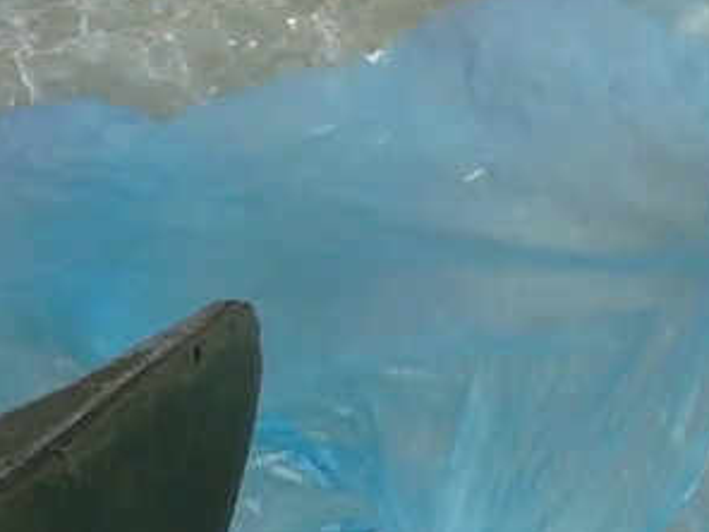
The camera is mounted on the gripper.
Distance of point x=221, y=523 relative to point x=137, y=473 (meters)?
approx. 0.028 meters
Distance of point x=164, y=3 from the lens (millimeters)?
approx. 524 millimeters
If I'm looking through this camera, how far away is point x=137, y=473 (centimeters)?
approx. 11.3 centimeters
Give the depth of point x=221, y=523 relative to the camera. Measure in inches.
approx. 5.5 inches
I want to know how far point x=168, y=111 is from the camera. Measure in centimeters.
approx. 51.0 centimeters
